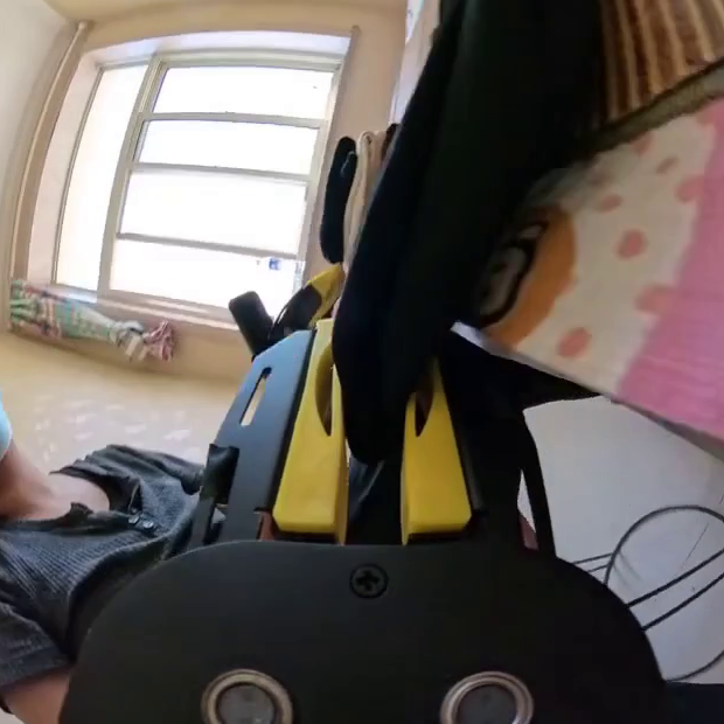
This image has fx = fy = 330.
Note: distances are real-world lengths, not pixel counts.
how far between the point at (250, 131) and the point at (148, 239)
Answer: 0.98 m
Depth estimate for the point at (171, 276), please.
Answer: 1.91 m
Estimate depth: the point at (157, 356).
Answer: 1.74 m
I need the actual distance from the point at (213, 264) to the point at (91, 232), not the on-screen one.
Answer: 1.13 m
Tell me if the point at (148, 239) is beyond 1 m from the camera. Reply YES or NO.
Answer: YES
